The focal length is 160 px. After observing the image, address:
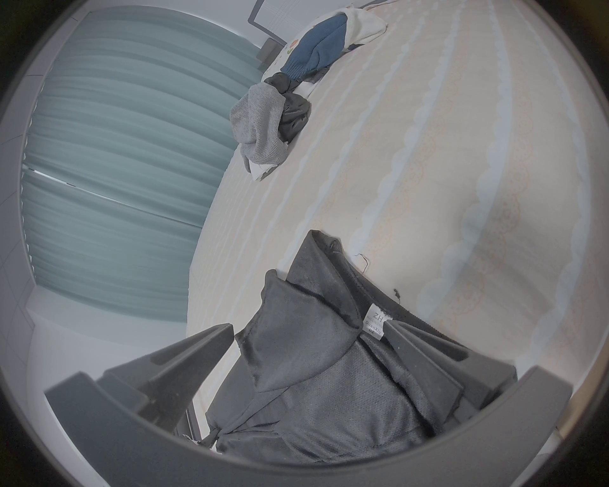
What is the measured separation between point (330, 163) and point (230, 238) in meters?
0.354

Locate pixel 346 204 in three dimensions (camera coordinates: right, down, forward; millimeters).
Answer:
(43, -40, 162)

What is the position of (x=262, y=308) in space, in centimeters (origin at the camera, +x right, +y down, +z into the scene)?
(-5.6, 8.6, 20.8)

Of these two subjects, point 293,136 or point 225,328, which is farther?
point 293,136

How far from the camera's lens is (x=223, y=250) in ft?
1.518

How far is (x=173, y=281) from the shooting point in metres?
1.586

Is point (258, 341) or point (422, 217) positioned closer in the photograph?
point (422, 217)

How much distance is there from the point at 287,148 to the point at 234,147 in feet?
4.148

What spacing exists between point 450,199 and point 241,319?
1.095ft

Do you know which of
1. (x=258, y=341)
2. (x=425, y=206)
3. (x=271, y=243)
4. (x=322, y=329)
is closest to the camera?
(x=425, y=206)

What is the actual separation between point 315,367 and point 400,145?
214 millimetres

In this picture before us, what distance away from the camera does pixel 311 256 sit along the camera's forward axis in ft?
0.509

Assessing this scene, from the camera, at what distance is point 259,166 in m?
0.323

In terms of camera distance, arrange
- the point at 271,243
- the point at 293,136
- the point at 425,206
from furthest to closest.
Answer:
1. the point at 293,136
2. the point at 271,243
3. the point at 425,206

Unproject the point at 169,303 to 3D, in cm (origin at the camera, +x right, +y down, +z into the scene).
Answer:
(-176.0, 77.4, 169.9)

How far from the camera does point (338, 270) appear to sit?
5.47 inches

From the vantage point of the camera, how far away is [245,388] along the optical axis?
0.190m

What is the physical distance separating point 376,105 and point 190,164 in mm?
1502

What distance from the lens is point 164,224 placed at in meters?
1.243

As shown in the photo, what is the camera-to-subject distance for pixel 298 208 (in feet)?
0.728

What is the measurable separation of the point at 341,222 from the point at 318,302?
80 millimetres

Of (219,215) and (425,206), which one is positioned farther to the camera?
(219,215)

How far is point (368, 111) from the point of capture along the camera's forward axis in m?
0.163
